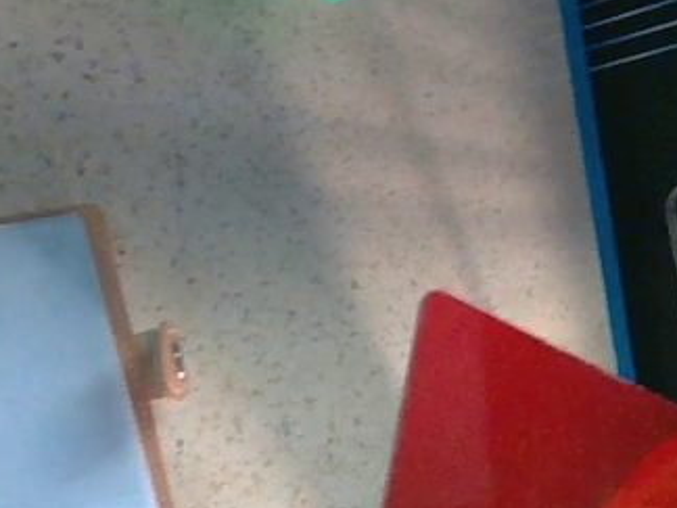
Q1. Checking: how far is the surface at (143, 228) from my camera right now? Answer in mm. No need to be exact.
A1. I'd estimate 256 mm.

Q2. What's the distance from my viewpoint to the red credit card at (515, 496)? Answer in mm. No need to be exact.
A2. I'd say 111 mm.

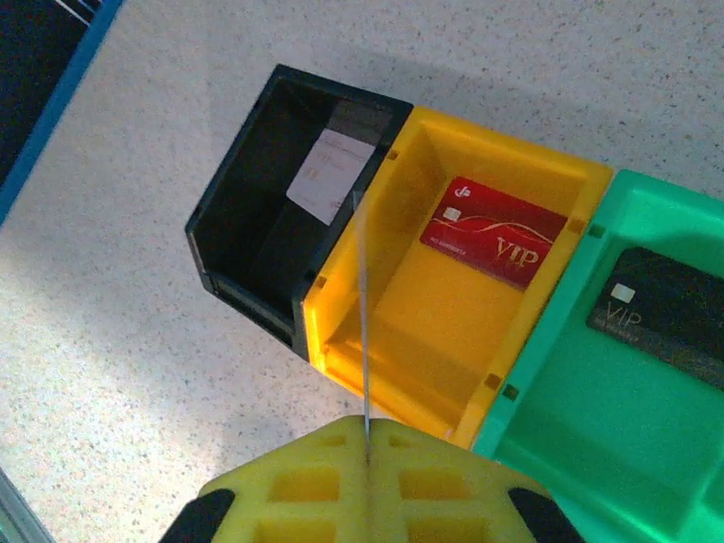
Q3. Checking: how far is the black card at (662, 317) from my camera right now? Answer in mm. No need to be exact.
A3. I'd estimate 255 mm.

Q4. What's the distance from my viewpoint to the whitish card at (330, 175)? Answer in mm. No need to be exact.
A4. I'd say 366 mm.

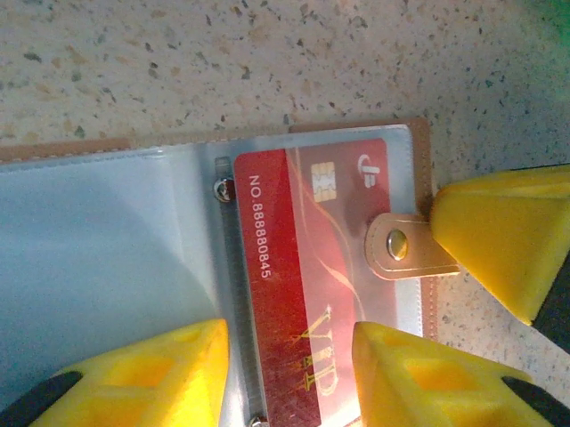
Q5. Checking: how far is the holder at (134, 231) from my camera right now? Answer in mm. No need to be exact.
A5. I'd estimate 81 mm.

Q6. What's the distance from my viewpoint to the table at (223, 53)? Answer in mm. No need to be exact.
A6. I'd say 92 mm.

